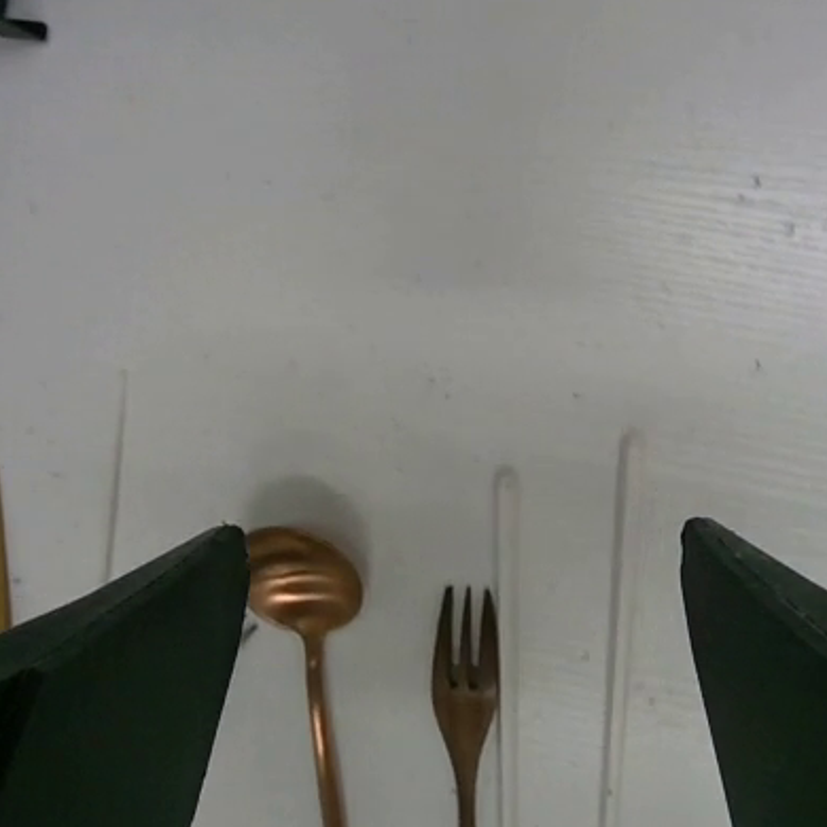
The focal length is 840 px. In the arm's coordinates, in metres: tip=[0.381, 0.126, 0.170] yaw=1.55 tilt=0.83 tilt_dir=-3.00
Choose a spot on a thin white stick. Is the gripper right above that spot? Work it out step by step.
Thin white stick: at (630, 446)
Spot straight below the gripper: (550, 461)
Gap right in the picture ≈ 0.028 m
Gap up in the picture ≈ 0.006 m
Picture right, in the arm's axes = (cos(yaw), sin(yaw)) = (cos(1.55), sin(1.55)) = (0.021, 1.000)
Picture up, in the arm's axes = (-sin(yaw), cos(yaw)) = (-1.000, 0.021)
Move = gap right × picture right + gap up × picture up = 0.028 × (0.021, 1.000) + 0.006 × (-1.000, 0.021) = (-0.005, 0.028) m
New position = tip + move = (0.381, 0.126) + (-0.005, 0.028) = (0.376, 0.154) m
Length of the move = √((-0.005)² + 0.028²) = 0.028 m
Lined up (within 0.02 m)? 0.028 ≥ 0.02, so no
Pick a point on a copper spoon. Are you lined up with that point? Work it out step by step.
Copper spoon: at (306, 586)
Spot straight below the gripper: (550, 461)
Gap right in the picture ≈ -0.083 m
Gap up in the picture ≈ -0.043 m
Picture right, in the arm's axes = (cos(yaw), sin(yaw)) = (cos(1.55), sin(1.55)) = (0.021, 1.000)
Picture up, in the arm's axes = (-sin(yaw), cos(yaw)) = (-1.000, 0.021)
Move = gap right × picture right + gap up × picture up = -0.083 × (0.021, 1.000) + (-0.043) × (-1.000, 0.021) = (0.041, -0.084) m
New position = tip + move = (0.381, 0.126) + (0.041, -0.084) = (0.422, 0.042) m
Length of the move = √(0.041² + (-0.084)²) = 0.093 m
Lined up (within 0.02 m)? 0.093 ≥ 0.02, so no
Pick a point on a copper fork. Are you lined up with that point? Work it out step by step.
Copper fork: at (461, 681)
Spot straight below the gripper: (550, 461)
Gap right in the picture ≈ -0.031 m
Gap up in the picture ≈ -0.079 m
Picture right, in the arm's axes = (cos(yaw), sin(yaw)) = (cos(1.55), sin(1.55)) = (0.021, 1.000)
Picture up, in the arm's axes = (-sin(yaw), cos(yaw)) = (-1.000, 0.021)
Move = gap right × picture right + gap up × picture up = -0.031 × (0.021, 1.000) + (-0.079) × (-1.000, 0.021) = (0.078, -0.033) m
New position = tip + move = (0.381, 0.126) + (0.078, -0.033) = (0.459, 0.093) m
Length of the move = √(0.078² + (-0.033)²) = 0.085 m
Lined up (within 0.02 m)? 0.085 ≥ 0.02, so no
